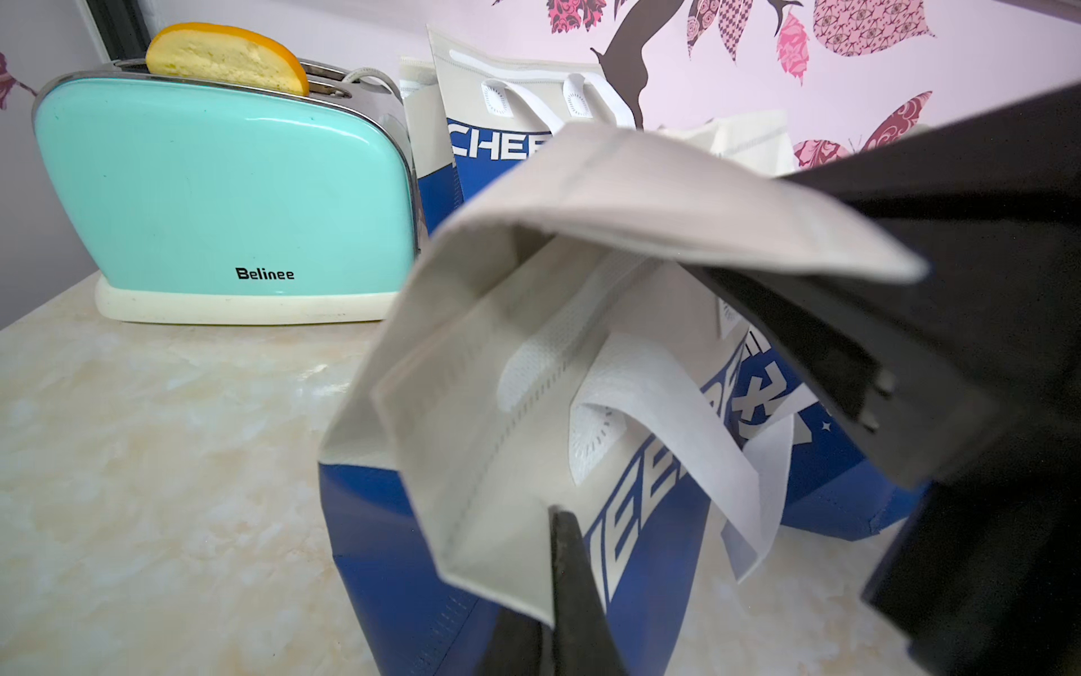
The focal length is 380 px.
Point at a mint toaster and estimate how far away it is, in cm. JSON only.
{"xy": [238, 198], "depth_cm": 29.4}
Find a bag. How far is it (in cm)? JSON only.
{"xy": [508, 102], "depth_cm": 31.4}
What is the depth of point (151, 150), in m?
0.264
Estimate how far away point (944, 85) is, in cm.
50.0
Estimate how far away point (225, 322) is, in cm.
34.3
